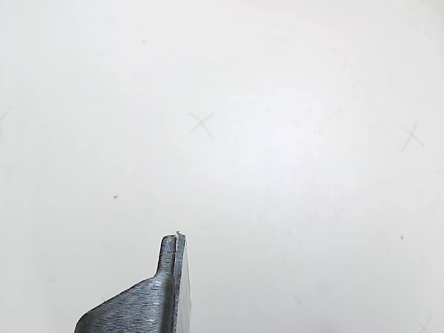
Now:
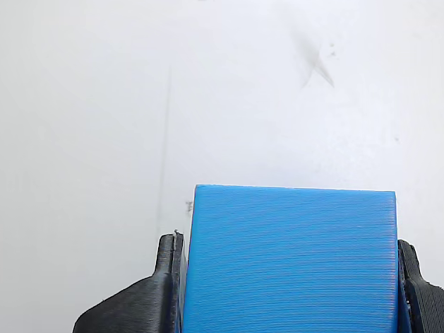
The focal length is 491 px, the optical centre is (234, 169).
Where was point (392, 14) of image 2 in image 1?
out of view
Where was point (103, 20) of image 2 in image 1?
out of view
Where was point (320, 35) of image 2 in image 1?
out of view
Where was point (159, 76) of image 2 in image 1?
out of view
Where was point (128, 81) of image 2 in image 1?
out of view
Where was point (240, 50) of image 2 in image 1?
out of view
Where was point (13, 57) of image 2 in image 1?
out of view
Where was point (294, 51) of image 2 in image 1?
out of view
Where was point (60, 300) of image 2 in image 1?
out of view
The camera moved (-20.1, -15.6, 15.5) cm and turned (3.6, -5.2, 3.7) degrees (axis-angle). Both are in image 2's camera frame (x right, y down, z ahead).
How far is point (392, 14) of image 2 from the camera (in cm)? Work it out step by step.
In image 1: out of view, so can't triangulate
Depth: about 20.2 cm
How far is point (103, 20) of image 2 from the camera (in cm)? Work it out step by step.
In image 1: out of view, so can't triangulate
Depth: about 20.5 cm
